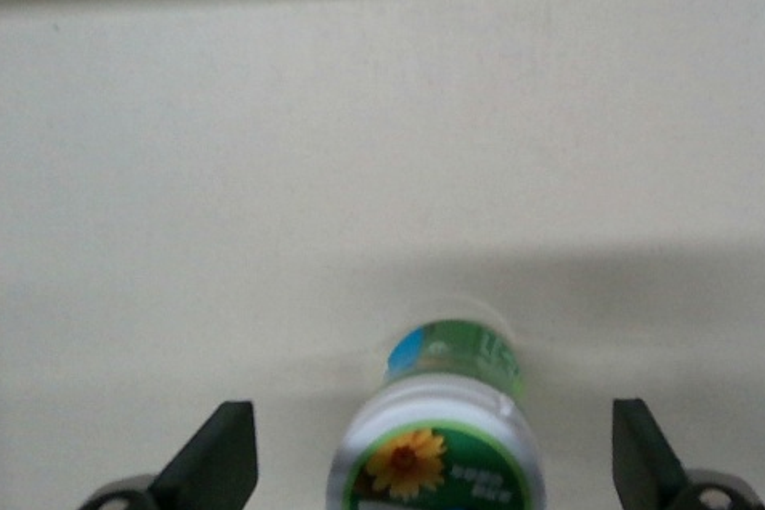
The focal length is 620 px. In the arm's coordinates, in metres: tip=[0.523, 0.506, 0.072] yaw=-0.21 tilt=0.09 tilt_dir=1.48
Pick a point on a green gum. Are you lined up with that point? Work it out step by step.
Green gum: pixel (437, 457)
Going straight down, the gripper lands at: (436, 405)
Offset right in the picture ~ 0.000 m
Offset up in the picture ~ -0.010 m
Picture right, in the arm's axes = (cos(yaw), sin(yaw)) = (cos(-0.21), sin(-0.21)) = (0.978, -0.208)
Picture up, in the arm's axes = (-sin(yaw), cos(yaw)) = (0.208, 0.978)
Move = offset right * picture right + offset up * picture up = 0.000 * (0.978, -0.208) + (-0.010) * (0.208, 0.978) = (-0.002, -0.010) m
Goal = tip + move = (0.523, 0.506) + (-0.002, -0.010) = (0.521, 0.496) m
Length of the move = sqrt((-0.002)**2 + (-0.010)**2) = 0.010 m
Lined up (within 0.02 m)? 0.010 < 0.02, so yes
